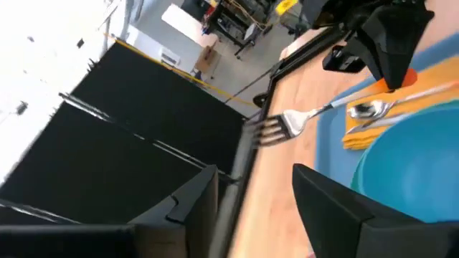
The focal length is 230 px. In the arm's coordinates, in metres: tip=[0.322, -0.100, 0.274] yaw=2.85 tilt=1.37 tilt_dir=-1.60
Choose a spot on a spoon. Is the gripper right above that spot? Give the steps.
Spoon: pixel (369, 108)
Going straight down, the gripper lands: below the image
Gap right in the image: about 0.032 m
Gap up in the image: about 0.276 m
Image right, in the arm's axes = (cos(yaw), sin(yaw)) = (cos(2.85), sin(2.85)) = (-0.958, 0.287)
Image up, in the arm's axes = (-sin(yaw), cos(yaw)) = (-0.287, -0.958)
Move = gap right * image right + gap up * image up = 0.032 * (-0.958, 0.287) + 0.276 * (-0.287, -0.958) = (-0.110, -0.255) m
Goal = tip + move = (0.322, -0.100) + (-0.110, -0.255) = (0.212, -0.355) m
Distance to move = sqrt((-0.110)^2 + (-0.255)^2) = 0.278 m
Lined up (within 0.02 m)? 0.278 >= 0.02, so no
